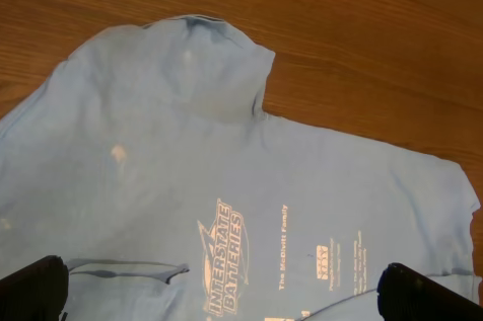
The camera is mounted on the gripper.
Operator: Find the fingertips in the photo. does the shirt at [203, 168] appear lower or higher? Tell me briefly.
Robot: In the photo, the shirt at [203, 168] appears higher than the fingertips.
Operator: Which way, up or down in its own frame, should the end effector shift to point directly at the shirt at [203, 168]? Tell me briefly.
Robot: It's down in the gripper's frame.
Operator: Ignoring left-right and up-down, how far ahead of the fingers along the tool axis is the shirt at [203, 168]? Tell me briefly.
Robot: I'd say 25.1 centimeters.
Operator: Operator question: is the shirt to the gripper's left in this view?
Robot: Yes
